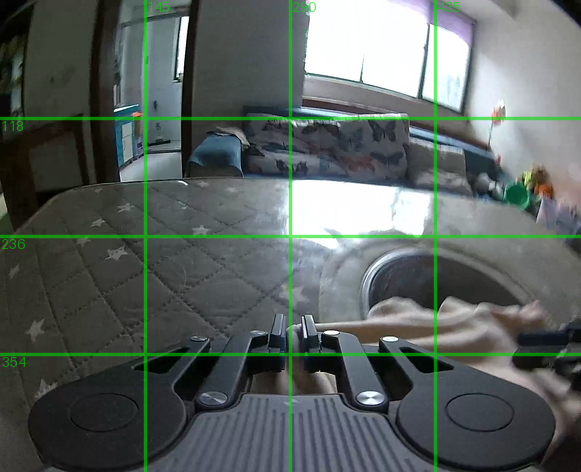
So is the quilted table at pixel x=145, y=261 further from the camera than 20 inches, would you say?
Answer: no
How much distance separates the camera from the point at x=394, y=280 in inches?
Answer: 11.2 inches
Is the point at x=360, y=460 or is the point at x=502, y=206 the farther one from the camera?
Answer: the point at x=502, y=206
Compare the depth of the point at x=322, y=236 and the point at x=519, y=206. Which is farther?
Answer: the point at x=519, y=206
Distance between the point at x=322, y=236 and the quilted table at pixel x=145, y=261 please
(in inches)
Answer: 8.3 inches
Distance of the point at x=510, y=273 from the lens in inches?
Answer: 12.2 inches
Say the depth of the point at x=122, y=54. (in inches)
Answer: 88.2 inches
